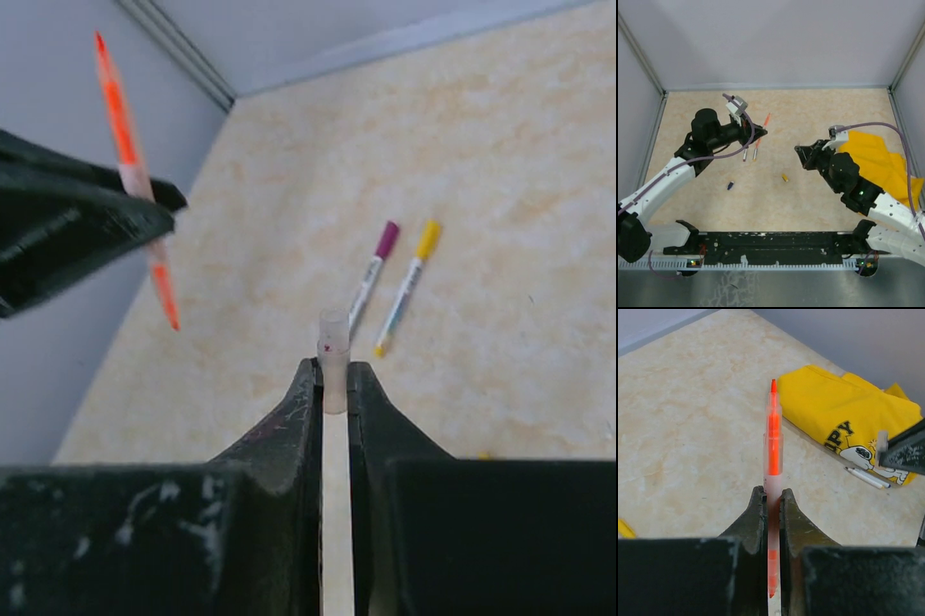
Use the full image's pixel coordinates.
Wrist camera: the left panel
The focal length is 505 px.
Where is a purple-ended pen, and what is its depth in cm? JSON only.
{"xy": [373, 273], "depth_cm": 49.6}
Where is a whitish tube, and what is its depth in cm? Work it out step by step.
Position in the image: (334, 342)
Edge pixels: (333, 309), (333, 413)
Size in the image = 413 - 309 = 104 px
True size ≈ 3.0 cm
Depth = focal length × true size / size in the image = 505 × 3.0 / 104 = 14.6 cm
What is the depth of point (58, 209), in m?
0.196
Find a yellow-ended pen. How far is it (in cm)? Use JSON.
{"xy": [408, 282], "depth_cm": 46.5}
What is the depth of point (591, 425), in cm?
33.7
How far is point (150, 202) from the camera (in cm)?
20.1
